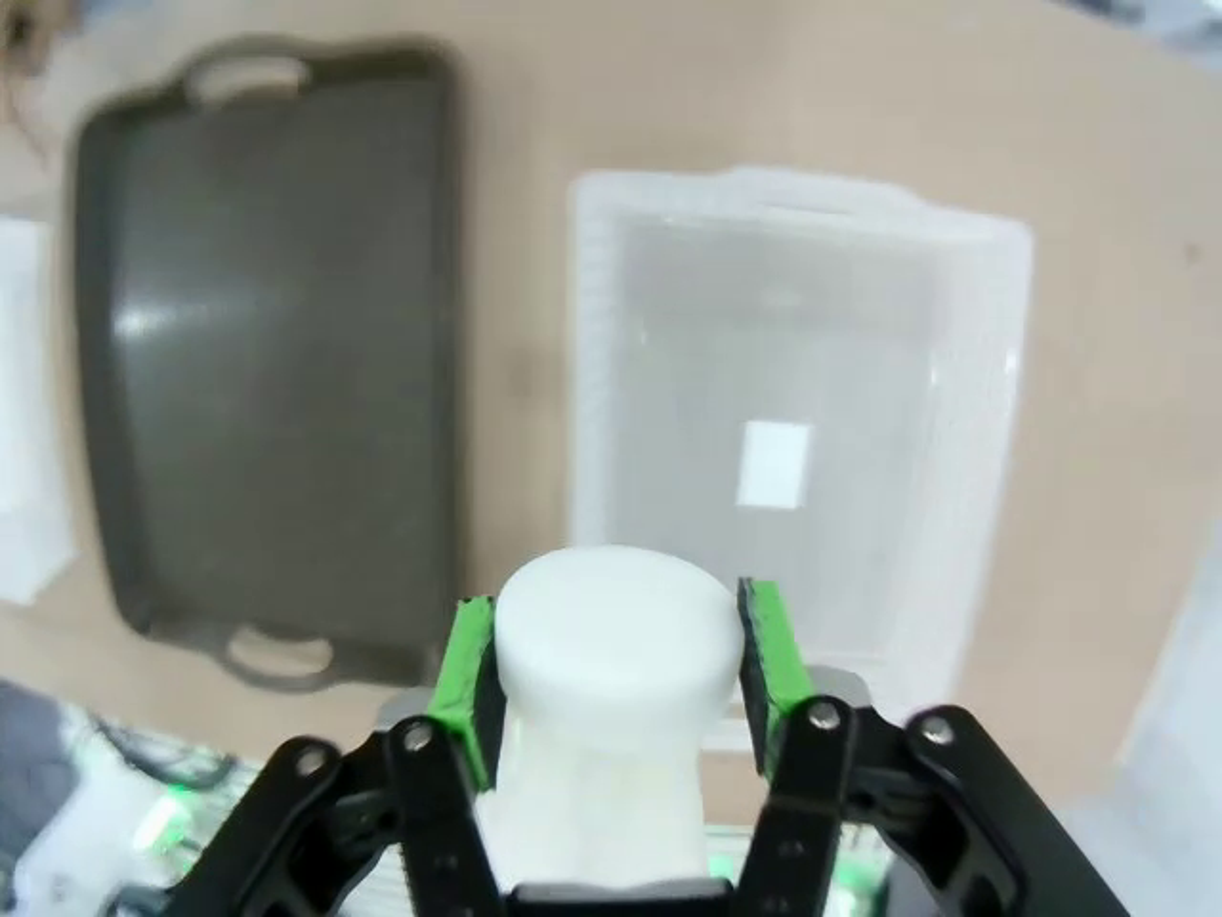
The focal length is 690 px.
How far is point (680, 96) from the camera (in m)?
0.333
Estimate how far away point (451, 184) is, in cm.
35.1
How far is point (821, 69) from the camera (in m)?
0.323
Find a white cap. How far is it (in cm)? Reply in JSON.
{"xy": [617, 639], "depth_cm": 12.8}
